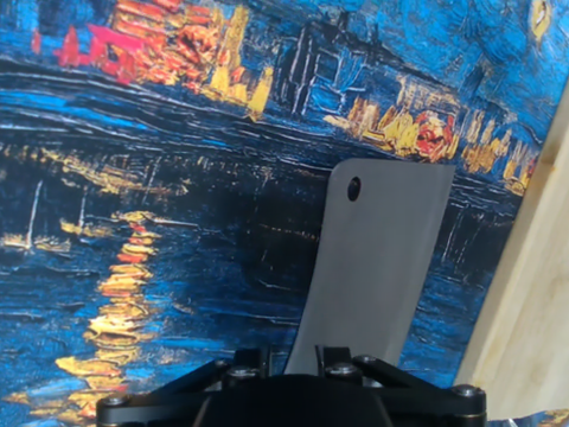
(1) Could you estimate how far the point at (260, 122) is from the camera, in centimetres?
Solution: Looks like 22.7 cm.
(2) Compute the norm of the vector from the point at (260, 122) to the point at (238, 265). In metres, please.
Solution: It's about 0.065 m.
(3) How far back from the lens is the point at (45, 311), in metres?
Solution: I'd say 0.209 m.
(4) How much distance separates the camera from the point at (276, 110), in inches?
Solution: Depth: 9.0 in.
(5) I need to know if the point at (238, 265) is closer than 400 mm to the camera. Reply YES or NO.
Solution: YES.
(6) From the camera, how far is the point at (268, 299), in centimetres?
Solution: Maybe 25.8 cm.
